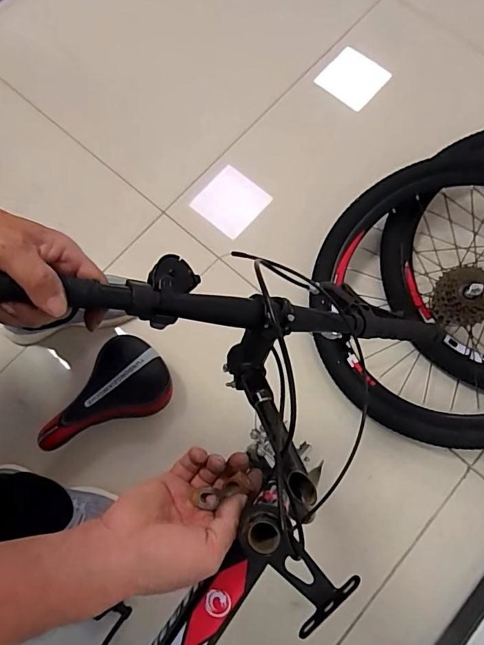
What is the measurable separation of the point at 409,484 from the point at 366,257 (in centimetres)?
44.6

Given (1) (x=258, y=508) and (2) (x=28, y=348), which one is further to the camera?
(2) (x=28, y=348)

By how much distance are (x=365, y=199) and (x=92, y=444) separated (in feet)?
2.386

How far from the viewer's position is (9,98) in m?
1.069

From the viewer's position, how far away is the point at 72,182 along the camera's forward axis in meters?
1.020

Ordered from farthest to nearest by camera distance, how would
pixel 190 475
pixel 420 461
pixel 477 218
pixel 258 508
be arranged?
pixel 477 218 > pixel 420 461 > pixel 190 475 > pixel 258 508

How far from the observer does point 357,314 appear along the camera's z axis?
52.8 cm

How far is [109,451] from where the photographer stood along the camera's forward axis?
83.9 centimetres

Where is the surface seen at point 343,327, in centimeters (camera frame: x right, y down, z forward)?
(11.6, 0.9, 51.4)

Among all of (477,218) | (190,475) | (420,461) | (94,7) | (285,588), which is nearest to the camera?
(190,475)

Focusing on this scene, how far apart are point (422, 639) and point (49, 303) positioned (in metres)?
0.871

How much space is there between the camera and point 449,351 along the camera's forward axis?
0.862m

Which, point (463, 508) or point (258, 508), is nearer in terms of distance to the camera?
point (258, 508)

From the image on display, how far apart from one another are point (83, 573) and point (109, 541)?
0.028 meters

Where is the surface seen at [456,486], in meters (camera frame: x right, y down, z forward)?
(0.408, 0.319, 0.838)

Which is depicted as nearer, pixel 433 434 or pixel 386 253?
pixel 433 434

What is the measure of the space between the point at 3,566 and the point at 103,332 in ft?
2.049

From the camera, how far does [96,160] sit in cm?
101.4

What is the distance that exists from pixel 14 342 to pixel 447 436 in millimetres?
853

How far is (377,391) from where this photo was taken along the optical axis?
83.7 cm

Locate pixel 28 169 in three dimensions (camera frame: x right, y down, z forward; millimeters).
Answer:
(-506, -356, 1036)

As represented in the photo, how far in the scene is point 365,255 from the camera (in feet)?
2.938

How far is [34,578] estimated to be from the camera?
0.945 ft
